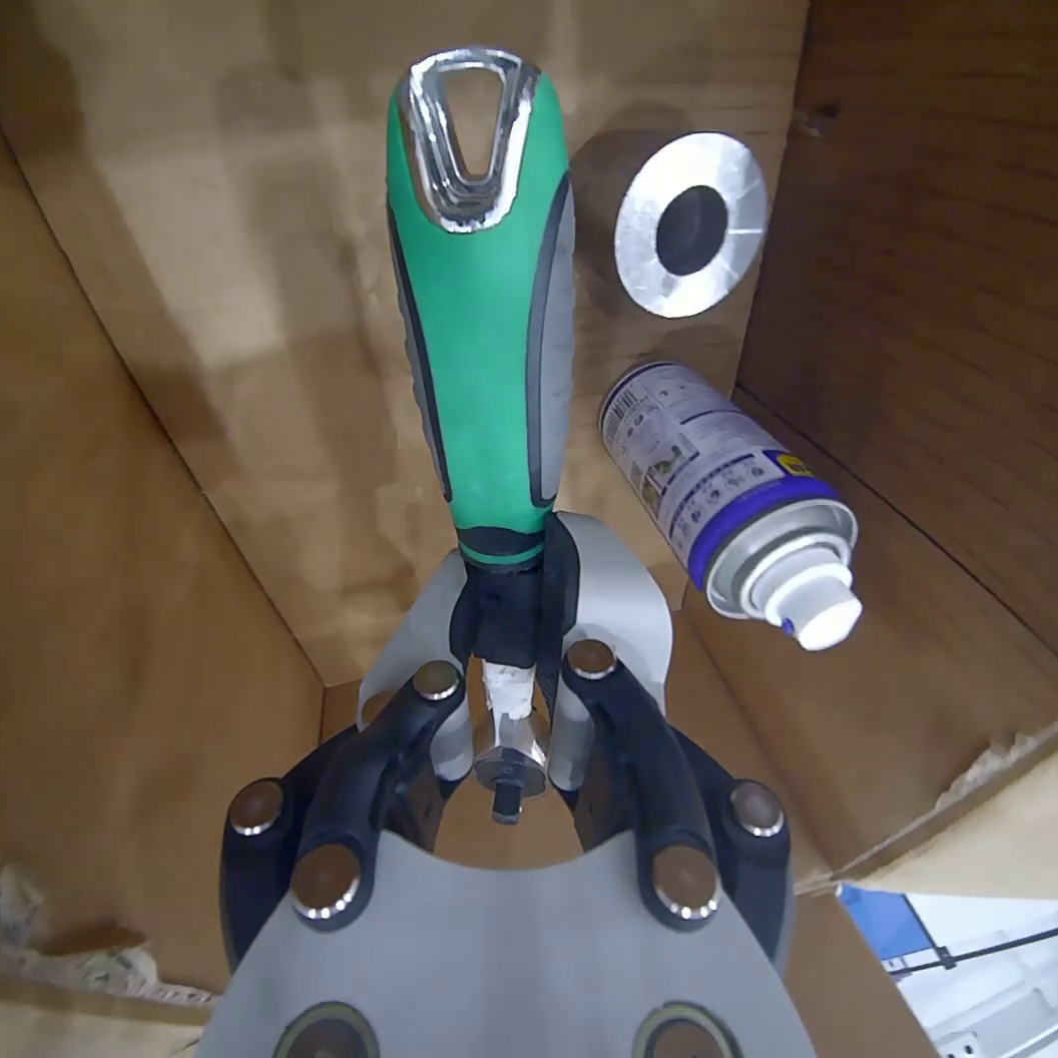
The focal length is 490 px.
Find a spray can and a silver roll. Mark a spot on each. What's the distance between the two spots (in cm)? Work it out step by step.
Spray can: at (734, 482), depth ≈ 13.2 cm
Silver roll: at (690, 229), depth ≈ 11.8 cm
Difference across the image ≈ 6.5 cm
Depth difference = 13.2 - 11.8 = 1.4 cm
Distance = √(difference across the image² + depth difference²) = √(6.5² + 1.4²) = 6.6 cm
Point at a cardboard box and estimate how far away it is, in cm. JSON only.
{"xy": [955, 250], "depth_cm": 10.1}
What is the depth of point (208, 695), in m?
0.17
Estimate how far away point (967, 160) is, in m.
0.09
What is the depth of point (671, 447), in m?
0.15
